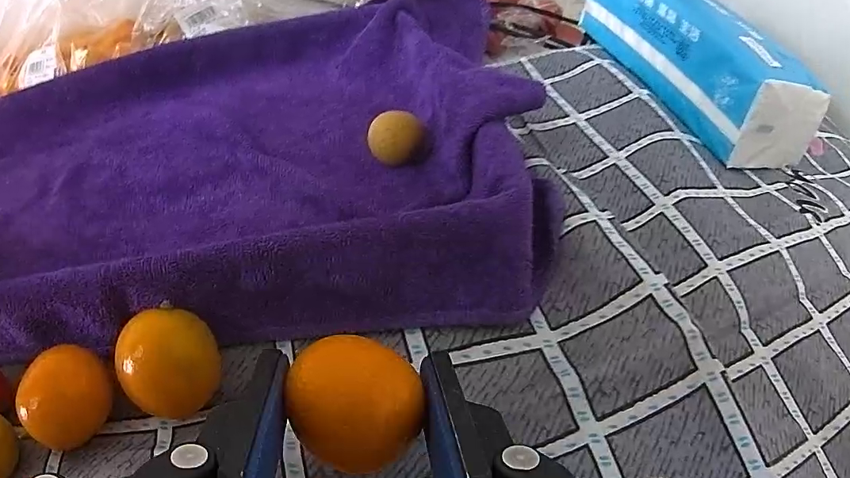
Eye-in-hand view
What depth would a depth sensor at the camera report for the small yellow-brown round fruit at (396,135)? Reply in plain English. The z-distance from the camera to the small yellow-brown round fruit at (396,135) is 20.6 cm.
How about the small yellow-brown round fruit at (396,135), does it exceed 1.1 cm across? Yes
